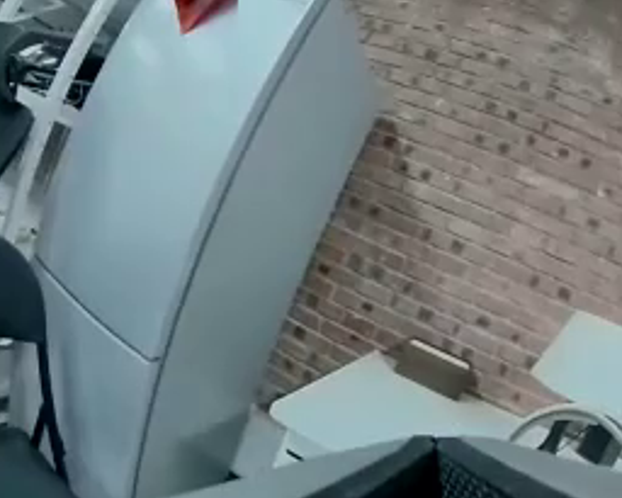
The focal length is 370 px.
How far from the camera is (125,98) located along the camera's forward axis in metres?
0.810

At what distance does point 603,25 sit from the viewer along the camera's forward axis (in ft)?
2.956

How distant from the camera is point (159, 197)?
732mm

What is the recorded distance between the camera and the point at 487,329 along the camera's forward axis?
997 mm

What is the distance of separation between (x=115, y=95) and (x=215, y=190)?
0.394 meters

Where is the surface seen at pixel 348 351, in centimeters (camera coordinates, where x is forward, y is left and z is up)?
(117.7, -11.2, -33.1)

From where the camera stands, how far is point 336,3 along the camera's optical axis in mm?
709

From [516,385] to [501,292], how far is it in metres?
0.292

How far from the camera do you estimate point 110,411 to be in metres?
0.762

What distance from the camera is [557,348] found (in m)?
0.606

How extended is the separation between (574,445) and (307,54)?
47.03 inches

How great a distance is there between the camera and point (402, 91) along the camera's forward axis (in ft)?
3.894

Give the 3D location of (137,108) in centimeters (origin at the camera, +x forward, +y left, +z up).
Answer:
(78.7, 38.4, 29.7)

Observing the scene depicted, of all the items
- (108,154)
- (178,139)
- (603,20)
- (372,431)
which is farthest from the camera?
(603,20)

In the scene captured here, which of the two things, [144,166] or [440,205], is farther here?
[440,205]

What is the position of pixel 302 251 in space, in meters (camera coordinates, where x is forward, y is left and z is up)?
(1.113, 0.026, -0.007)

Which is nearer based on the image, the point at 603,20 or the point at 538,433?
the point at 538,433

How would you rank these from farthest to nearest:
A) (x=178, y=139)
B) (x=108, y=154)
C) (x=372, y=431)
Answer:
(x=108, y=154) > (x=178, y=139) > (x=372, y=431)

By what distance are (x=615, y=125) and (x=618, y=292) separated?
0.553 m

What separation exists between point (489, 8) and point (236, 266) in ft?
3.982

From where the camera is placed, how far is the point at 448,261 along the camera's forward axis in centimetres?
106.8

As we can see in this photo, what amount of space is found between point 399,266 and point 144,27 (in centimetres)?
94.5
